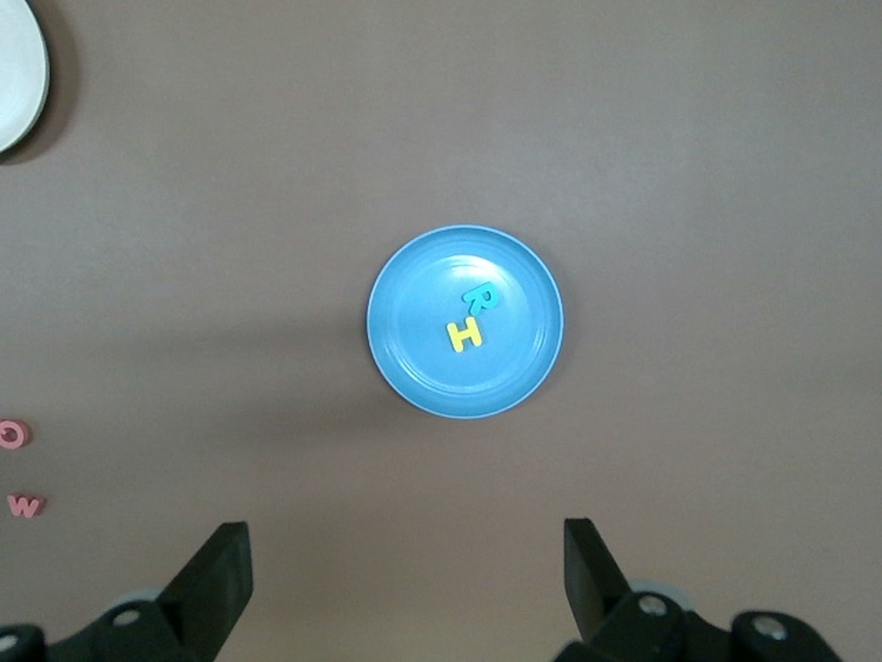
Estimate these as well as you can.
- up or down in the picture so the gripper points at the blue plate near x=463, y=306
a: down
b: up
- b
- Am I to the right of the blue plate near x=463, y=306, meaning I should slide left?
a: No
b: Yes
- a
- how far ahead of the gripper tips is the blue plate near x=463, y=306 along its axis
a: 9.7 inches
b: 15.6 inches
c: 25.0 inches
- b
